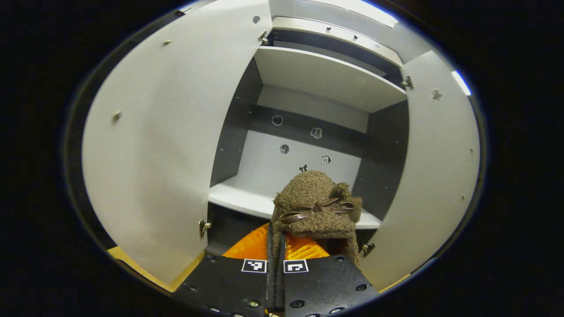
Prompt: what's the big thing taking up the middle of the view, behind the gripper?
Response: an open white and grey cabinet

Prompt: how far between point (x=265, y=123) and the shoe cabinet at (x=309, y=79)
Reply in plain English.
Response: A string stretched from point (x=265, y=123) to the shoe cabinet at (x=309, y=79) would measure 25.5cm.

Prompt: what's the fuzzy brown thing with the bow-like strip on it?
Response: It's a fuzzy brown fabric item, maybe a slipper or soft shoe, with a shiny brown bow on it.

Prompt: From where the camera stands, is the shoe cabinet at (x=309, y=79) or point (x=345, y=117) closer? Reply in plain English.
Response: Comparing the shoe cabinet at (x=309, y=79) with point (x=345, y=117), the nearer to the camera is the shoe cabinet at (x=309, y=79).

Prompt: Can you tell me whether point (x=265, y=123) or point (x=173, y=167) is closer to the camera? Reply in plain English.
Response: Of point (x=173, y=167) and point (x=265, y=123), the one nearer the lens is point (x=173, y=167).

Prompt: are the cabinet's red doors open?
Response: they're open, but white, not red

